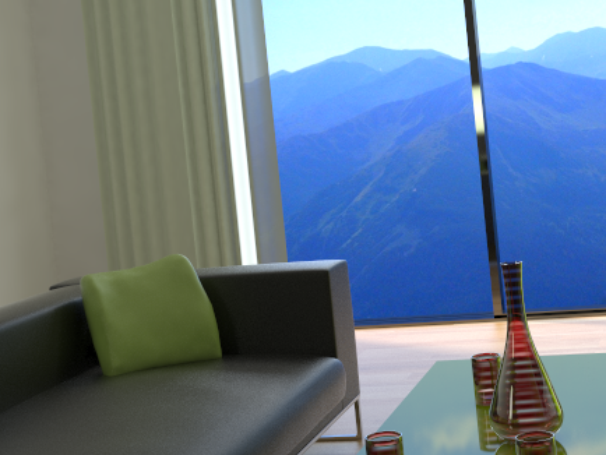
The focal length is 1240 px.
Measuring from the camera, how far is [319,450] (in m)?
4.24

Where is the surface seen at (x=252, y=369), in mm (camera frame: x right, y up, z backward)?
(-153, -429, -3834)

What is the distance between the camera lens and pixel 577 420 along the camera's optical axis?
2908 millimetres

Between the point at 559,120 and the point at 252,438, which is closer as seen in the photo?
the point at 252,438

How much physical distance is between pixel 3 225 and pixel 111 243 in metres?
0.58

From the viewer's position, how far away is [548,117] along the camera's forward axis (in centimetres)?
1216

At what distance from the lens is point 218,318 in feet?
13.7

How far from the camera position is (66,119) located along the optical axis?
6.85 m

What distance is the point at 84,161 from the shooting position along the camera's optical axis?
6.84 meters

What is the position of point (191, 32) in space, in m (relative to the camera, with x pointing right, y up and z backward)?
(-0.58, 1.02, -6.44)

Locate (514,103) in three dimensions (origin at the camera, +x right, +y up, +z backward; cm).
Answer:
(211, 123, -1221)

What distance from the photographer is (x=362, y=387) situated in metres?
5.11

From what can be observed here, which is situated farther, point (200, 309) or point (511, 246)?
point (511, 246)

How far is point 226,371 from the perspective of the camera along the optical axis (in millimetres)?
3789

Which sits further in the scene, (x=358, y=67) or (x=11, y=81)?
(x=358, y=67)

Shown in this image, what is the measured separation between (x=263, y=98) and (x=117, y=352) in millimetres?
2694

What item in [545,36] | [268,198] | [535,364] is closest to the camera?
[535,364]

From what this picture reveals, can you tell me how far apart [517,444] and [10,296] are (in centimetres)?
454

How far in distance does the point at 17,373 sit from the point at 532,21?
9.31m

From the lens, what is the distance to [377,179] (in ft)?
40.8

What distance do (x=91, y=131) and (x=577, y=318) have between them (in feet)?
9.13

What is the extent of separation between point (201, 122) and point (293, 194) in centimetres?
587

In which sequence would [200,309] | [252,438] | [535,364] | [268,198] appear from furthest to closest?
1. [268,198]
2. [200,309]
3. [252,438]
4. [535,364]
